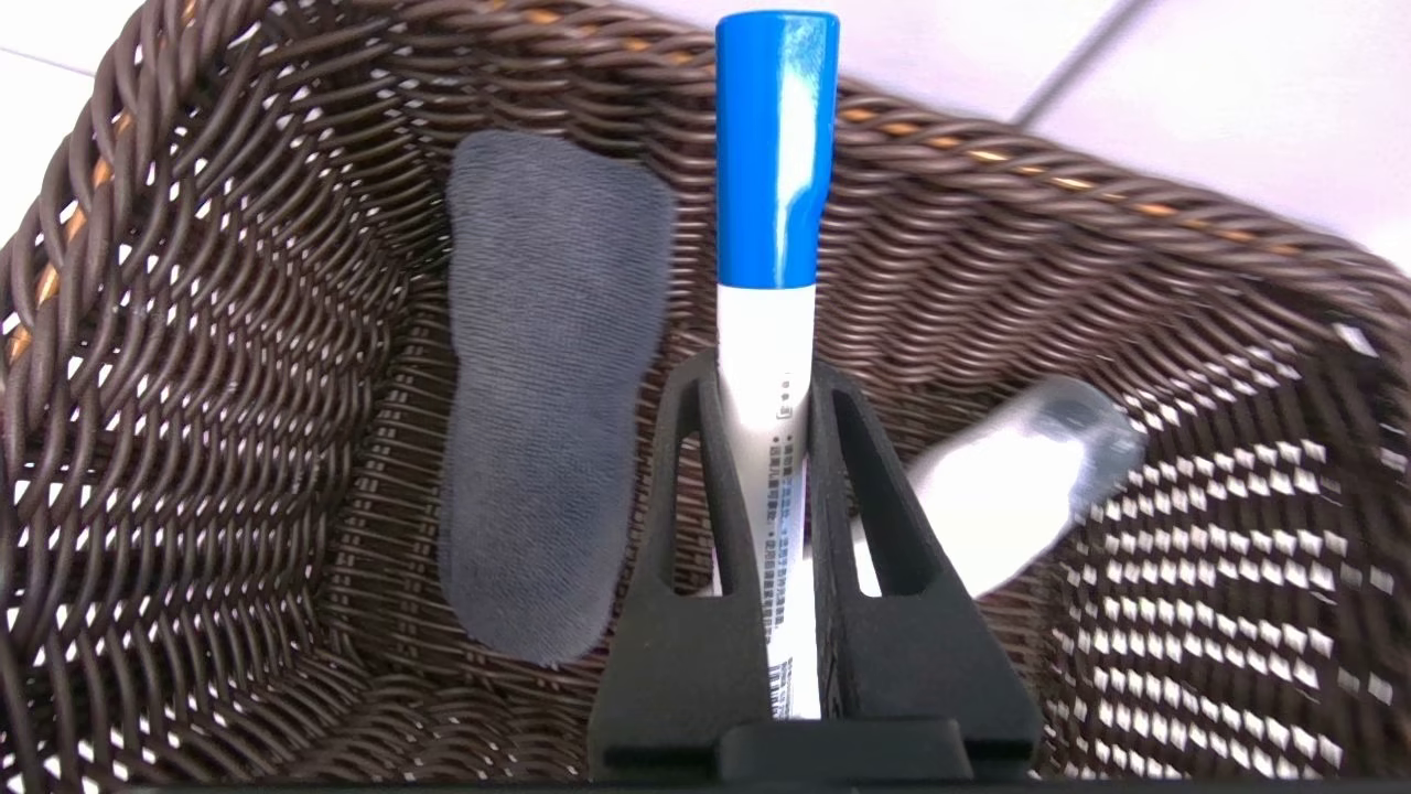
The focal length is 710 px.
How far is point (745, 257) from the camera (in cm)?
10.8
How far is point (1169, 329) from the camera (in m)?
0.198
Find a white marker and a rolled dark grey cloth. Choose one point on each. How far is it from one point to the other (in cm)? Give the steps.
White marker: pixel (768, 374), depth ≈ 11.4 cm
Rolled dark grey cloth: pixel (546, 387), depth ≈ 16.9 cm
Offset across the image ≈ 4.8 cm
Depth offset = 16.9 − 11.4 = 5.5 cm
Distance = √(offset across the image² + depth offset²) = √(4.8² + 5.5²) = 7.3 cm
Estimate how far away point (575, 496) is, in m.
0.173
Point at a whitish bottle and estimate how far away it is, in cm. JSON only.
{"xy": [1014, 485], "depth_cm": 21.4}
